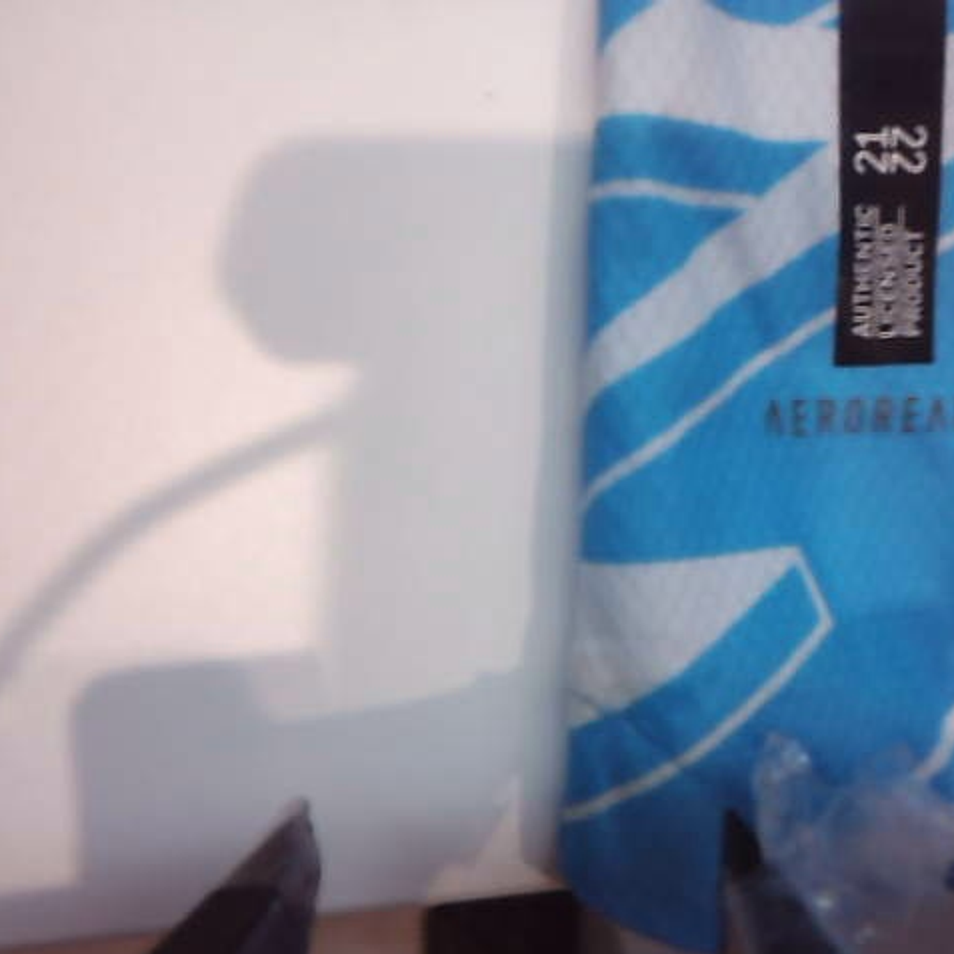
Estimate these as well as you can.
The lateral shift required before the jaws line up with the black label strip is 5 centimeters right.
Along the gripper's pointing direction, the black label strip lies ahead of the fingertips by 7 centimeters.
